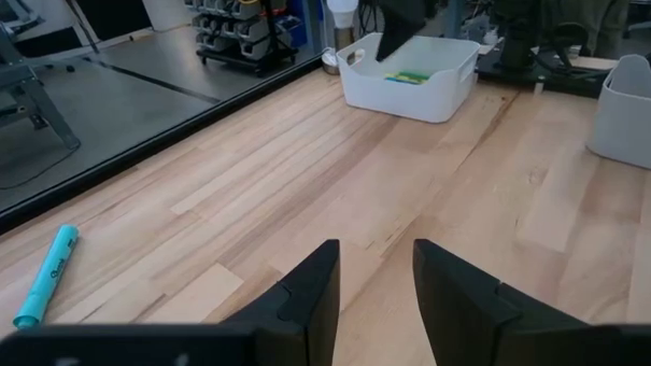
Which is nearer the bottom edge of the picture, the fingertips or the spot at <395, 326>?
the spot at <395, 326>
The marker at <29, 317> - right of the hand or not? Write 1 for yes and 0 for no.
0
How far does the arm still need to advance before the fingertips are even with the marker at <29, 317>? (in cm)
14.4 centimetres
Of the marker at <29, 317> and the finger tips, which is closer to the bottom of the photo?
the marker at <29, 317>
